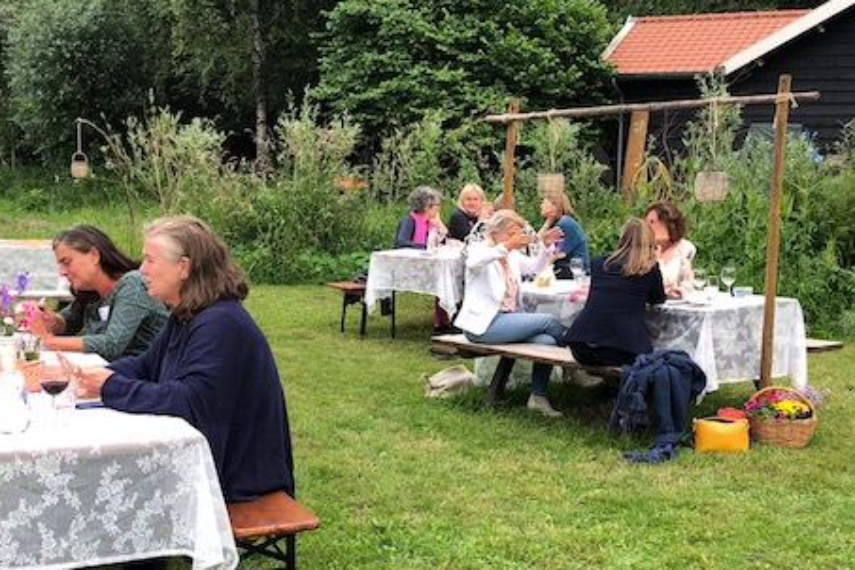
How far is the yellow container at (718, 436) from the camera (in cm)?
596.9
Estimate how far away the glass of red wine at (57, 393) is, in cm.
323.8
